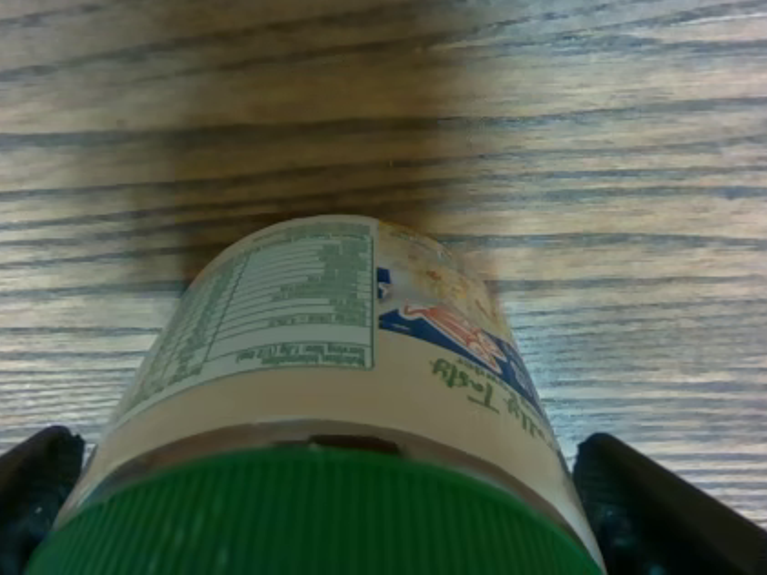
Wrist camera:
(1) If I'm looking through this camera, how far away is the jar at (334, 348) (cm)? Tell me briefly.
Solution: Around 7.2 cm.
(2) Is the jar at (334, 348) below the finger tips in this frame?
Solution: No.
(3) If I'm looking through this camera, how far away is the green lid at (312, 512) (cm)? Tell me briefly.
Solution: Around 5.3 cm.
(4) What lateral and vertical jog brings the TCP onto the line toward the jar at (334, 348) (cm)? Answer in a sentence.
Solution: Go 0.1 cm to the left and 3.0 cm up.
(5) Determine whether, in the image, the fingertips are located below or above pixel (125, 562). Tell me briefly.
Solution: The fingertips appear above pixel (125, 562) in the image.
